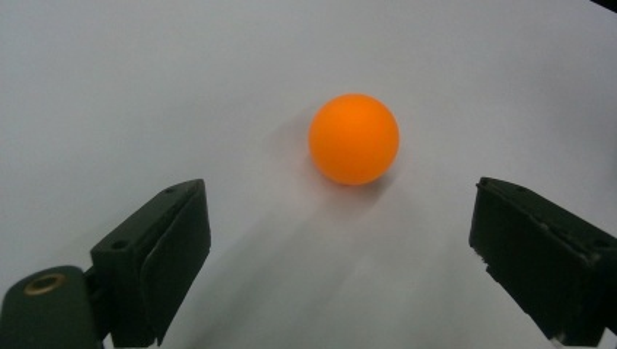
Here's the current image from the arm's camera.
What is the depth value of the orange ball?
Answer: About 124 mm.
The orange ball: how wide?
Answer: roughly 37 mm
